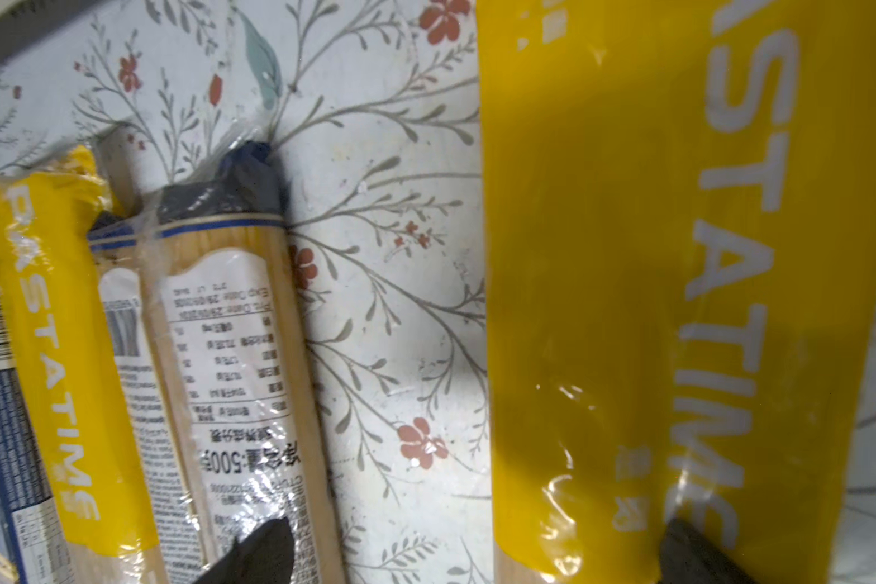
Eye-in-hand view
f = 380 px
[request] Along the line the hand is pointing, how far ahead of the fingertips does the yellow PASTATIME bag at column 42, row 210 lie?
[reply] about 8.7 cm
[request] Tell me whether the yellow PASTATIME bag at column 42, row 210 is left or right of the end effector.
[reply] left
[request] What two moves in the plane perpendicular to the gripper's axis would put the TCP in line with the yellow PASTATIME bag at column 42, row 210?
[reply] left by 16.3 cm, then up by 6.0 cm
